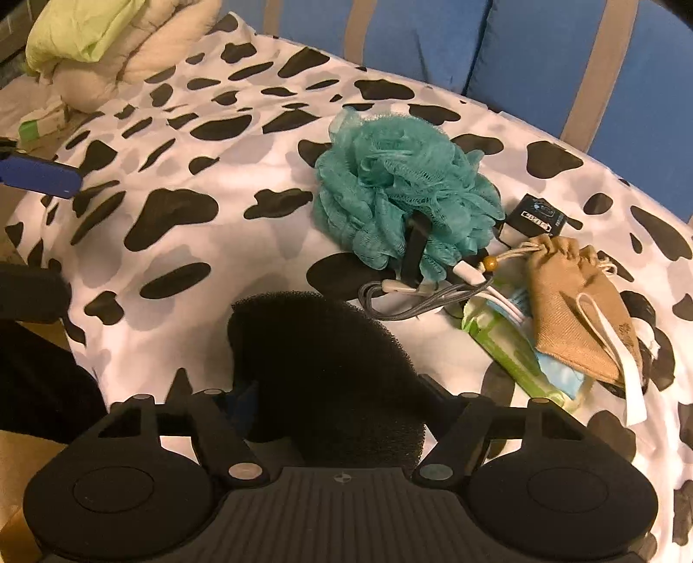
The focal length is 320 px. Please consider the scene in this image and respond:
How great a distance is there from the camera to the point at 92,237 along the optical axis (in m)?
0.261

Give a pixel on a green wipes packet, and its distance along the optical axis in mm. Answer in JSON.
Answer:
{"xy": [507, 351], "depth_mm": 182}

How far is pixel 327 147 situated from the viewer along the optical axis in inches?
12.84

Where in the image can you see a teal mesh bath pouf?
(403,182)

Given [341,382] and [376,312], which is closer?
[341,382]

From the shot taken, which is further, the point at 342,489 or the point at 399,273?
the point at 399,273

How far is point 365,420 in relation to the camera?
0.115 metres

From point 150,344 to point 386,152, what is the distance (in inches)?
7.92

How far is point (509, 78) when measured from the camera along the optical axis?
0.339 m

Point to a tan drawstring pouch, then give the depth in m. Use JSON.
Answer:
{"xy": [576, 303], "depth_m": 0.158}

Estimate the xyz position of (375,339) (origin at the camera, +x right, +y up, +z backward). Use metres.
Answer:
(0.013, -0.015, -0.125)

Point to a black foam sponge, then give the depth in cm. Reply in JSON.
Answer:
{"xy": [321, 360], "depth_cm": 12.3}

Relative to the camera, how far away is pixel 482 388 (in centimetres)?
18.5

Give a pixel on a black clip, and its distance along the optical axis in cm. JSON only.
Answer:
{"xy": [414, 247], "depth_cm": 18.2}

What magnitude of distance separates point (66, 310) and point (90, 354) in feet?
0.265

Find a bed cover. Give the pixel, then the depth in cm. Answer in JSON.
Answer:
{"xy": [208, 243], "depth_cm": 24.3}

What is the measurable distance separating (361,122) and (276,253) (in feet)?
0.380

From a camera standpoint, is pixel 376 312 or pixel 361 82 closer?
pixel 376 312

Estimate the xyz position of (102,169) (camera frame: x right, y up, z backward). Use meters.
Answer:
(-0.333, 0.184, -0.335)

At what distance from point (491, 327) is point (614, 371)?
0.087 meters

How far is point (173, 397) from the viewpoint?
0.183 metres

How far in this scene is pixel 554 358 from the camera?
0.507 ft

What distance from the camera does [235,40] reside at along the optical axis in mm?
497
